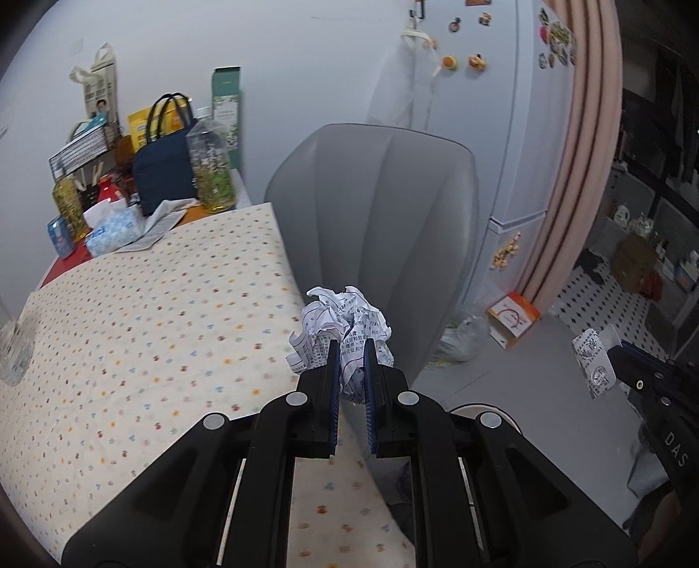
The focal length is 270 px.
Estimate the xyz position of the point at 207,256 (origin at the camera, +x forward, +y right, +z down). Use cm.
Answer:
(39.4, -23.1, -3.9)

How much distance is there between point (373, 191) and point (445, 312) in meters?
0.282

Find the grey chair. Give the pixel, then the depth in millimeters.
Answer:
(380, 210), 527 millimeters

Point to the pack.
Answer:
(594, 363)

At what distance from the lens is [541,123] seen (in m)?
0.606

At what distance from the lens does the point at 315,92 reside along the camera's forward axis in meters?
0.807

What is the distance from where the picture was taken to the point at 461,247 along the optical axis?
379 millimetres

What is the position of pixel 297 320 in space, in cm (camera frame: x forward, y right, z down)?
(30.4, -6.0, 4.6)

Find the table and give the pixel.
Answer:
[144,306]

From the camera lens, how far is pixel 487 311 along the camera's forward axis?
1.156 m

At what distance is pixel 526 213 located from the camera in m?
0.860

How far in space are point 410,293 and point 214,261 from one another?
13.68 inches

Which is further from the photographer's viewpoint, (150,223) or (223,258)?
(150,223)

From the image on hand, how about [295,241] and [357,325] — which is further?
[295,241]

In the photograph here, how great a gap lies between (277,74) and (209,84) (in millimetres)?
238

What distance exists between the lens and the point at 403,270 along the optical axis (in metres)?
0.512

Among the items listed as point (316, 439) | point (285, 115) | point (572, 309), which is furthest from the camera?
point (572, 309)

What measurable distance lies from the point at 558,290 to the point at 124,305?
62.17 inches

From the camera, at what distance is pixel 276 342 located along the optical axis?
27.3cm

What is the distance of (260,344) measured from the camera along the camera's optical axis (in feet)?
0.888
